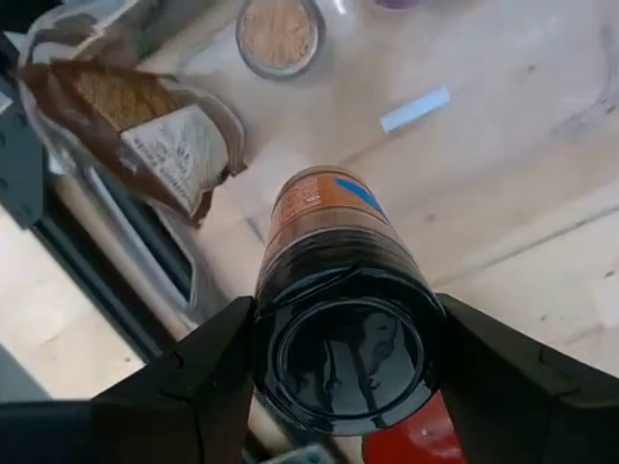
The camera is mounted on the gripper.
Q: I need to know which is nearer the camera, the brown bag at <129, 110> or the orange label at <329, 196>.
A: orange label
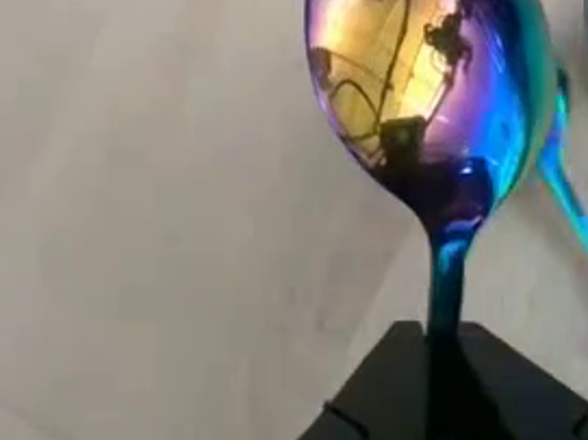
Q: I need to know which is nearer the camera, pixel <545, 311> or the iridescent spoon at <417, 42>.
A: iridescent spoon at <417, 42>
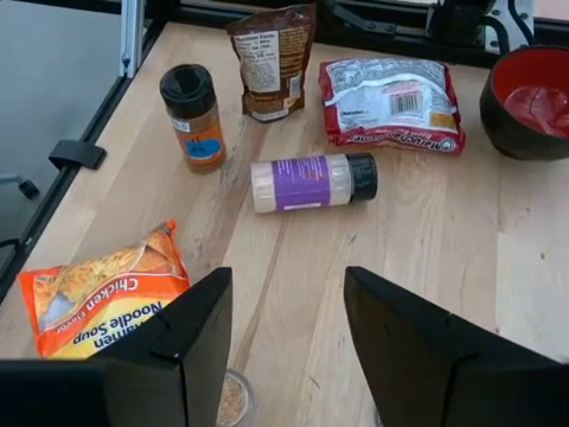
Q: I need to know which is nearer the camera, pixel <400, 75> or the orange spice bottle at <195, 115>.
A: orange spice bottle at <195, 115>
